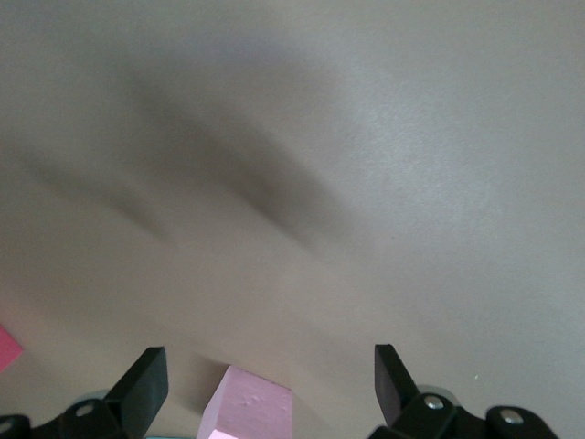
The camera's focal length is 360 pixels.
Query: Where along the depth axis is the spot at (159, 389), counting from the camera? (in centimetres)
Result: 14 centimetres.
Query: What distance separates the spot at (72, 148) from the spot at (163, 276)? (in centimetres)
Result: 11 centimetres.
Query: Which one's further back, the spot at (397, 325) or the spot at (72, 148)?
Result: The spot at (397, 325).
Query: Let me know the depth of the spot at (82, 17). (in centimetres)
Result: 21 centimetres.
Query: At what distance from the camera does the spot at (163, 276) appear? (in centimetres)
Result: 27 centimetres.
